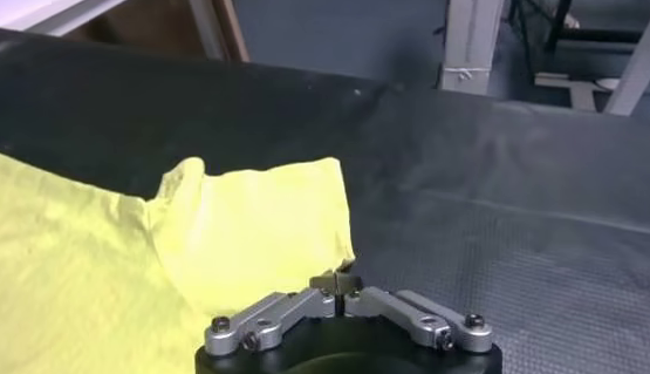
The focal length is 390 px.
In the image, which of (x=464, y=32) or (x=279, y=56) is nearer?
(x=464, y=32)

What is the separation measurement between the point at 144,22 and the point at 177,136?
85.7 centimetres

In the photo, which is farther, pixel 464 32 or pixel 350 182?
pixel 464 32

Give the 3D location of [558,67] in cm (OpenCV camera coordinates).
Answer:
(105.2, -53.8, 175.6)

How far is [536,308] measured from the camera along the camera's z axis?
8.44 inches

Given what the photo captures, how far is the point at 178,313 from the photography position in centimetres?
23.1

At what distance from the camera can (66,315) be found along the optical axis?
237 millimetres

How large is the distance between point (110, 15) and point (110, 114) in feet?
2.254

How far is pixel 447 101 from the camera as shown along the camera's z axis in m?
0.350

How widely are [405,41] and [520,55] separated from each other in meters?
0.597

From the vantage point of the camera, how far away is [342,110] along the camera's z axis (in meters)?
0.357

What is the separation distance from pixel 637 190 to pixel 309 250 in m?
0.224

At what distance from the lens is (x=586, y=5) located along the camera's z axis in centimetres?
215.1

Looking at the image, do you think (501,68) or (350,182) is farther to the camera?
(501,68)

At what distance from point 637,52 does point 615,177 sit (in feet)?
3.501

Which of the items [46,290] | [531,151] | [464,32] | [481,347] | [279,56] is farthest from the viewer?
[279,56]

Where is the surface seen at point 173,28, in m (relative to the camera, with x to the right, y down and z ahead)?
(-0.439, -0.458, 1.107)

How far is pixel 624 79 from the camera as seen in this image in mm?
1096

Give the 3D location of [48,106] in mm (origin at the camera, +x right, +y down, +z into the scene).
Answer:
(-308, -90, 419)

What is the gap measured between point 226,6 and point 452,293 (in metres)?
0.972

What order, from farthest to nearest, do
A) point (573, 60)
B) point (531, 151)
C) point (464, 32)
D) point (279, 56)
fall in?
point (279, 56) → point (573, 60) → point (464, 32) → point (531, 151)

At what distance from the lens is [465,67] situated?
977 mm

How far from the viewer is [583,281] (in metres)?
0.222
